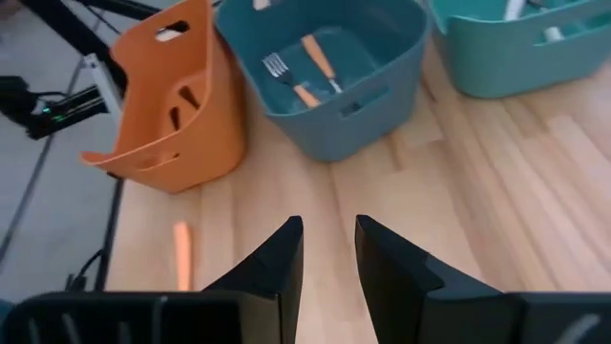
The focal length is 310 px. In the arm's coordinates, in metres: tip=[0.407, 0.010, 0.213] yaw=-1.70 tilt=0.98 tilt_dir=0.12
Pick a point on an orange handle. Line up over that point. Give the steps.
Orange handle: pixel (183, 239)
Where the gripper would land: (397, 316)
Gap right in the image ≈ -0.248 m
Gap up in the image ≈ 0.100 m
Image right, in the arm's axes = (cos(yaw), sin(yaw)) = (cos(-1.70), sin(-1.70)) = (-0.129, -0.992)
Image up, in the arm's axes = (-sin(yaw), cos(yaw)) = (0.992, -0.129)
Move = gap right × image right + gap up × image up = -0.248 × (-0.129, -0.992) + 0.100 × (0.992, -0.129) = (0.131, 0.233) m
Target = tip + move = (0.407, 0.010) + (0.131, 0.233) = (0.538, 0.243) m
Length of the move = √(0.131² + 0.233²) = 0.267 m
Lined up before the move (within 0.02 m)? 0.267 ≥ 0.02, so no
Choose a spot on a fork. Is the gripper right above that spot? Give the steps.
Fork: pixel (277, 67)
Where the gripper would land: (397, 316)
Gap right in the image ≈ -0.125 m
Gap up in the image ≈ 0.367 m
Image right, in the arm's axes = (cos(yaw), sin(yaw)) = (cos(-1.70), sin(-1.70)) = (-0.129, -0.992)
Image up, in the arm's axes = (-sin(yaw), cos(yaw)) = (0.992, -0.129)
Move = gap right × image right + gap up × image up = -0.125 × (-0.129, -0.992) + 0.367 × (0.992, -0.129) = (0.380, 0.077) m
Target = tip + move = (0.407, 0.010) + (0.380, 0.077) = (0.787, 0.087) m
Length of the move = √(0.380² + 0.077²) = 0.388 m
Lined up (within 0.02 m)? 0.388 ≥ 0.02, so no
